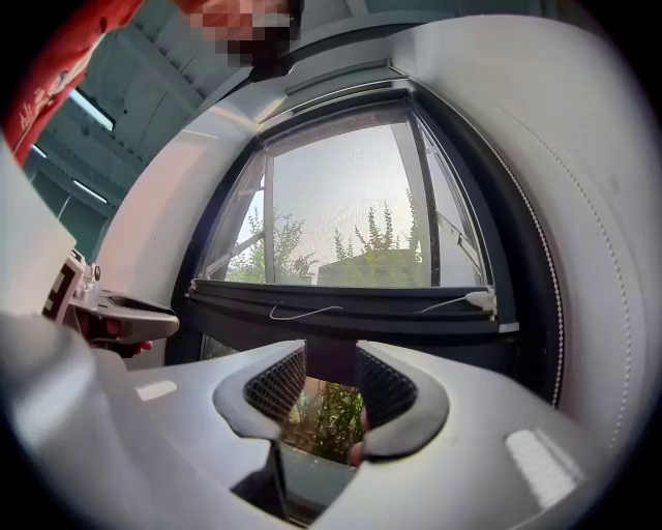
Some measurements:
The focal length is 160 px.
### The surface at [405, 294] closer than the surface at [451, 200]?
Yes.

### Distance from camera: which is greater, the surface at [332, 185] or the surface at [379, 330]?
The surface at [332, 185].

### How far into the scene is the surface at [333, 187], counting from the camera?
~0.593 m.

### From where the camera sits, does the surface at [220, 333] lie nearer than the surface at [218, 179]?
Yes.

### Distance from the surface at [332, 185] to the surface at [218, 179]?
~0.443 m.

